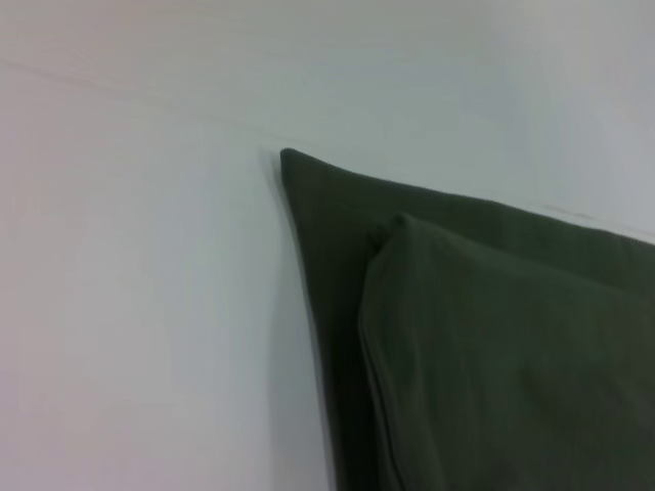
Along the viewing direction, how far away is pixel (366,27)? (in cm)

43.6 cm

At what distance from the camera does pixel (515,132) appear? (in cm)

44.6 cm

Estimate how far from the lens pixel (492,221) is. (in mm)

374 mm

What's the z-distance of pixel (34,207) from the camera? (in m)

0.239 m

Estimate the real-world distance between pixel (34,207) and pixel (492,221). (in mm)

251 mm

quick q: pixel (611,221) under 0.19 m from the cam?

no

